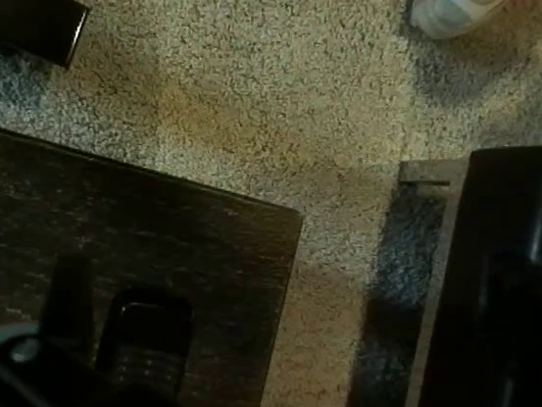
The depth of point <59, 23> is 75.4 cm.
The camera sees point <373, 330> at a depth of 104.6 cm.
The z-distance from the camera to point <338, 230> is 102.3 cm.
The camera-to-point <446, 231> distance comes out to 91.3 cm.
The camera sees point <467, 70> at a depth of 108.8 cm.
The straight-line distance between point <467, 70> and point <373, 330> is 39.6 cm.
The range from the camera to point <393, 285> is 105.5 cm.
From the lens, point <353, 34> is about 101.9 cm away.
